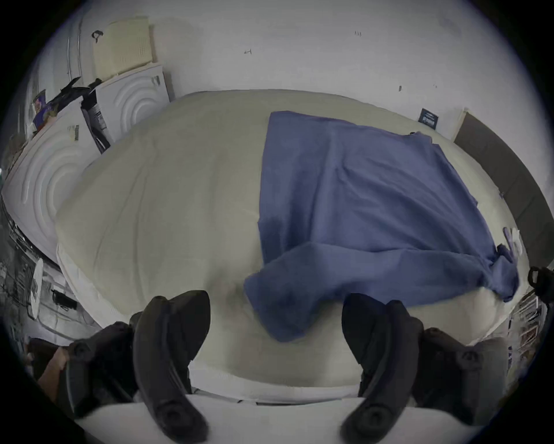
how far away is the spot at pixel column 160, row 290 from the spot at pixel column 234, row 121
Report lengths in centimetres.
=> 41.7 centimetres
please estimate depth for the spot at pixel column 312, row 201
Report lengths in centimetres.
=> 20.7 centimetres
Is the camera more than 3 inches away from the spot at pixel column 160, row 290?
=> Yes
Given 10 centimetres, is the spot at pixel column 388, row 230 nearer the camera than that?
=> No
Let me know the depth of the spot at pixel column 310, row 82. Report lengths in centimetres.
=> 74.5 centimetres
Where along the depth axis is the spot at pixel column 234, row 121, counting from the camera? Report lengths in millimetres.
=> 374 millimetres
